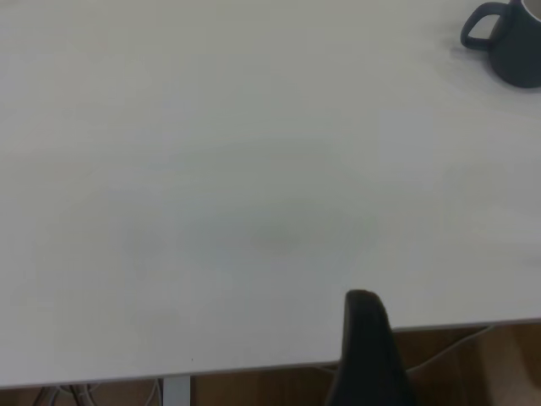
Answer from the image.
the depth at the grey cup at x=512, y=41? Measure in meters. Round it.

About 0.51 meters.

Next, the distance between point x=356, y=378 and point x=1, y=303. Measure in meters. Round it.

About 0.47 meters.

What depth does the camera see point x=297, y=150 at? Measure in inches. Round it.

About 21 inches.

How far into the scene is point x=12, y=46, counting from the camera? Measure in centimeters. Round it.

About 59 centimeters.

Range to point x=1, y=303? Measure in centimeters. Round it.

About 47 centimeters.

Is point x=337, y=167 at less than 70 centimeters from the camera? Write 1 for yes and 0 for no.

1

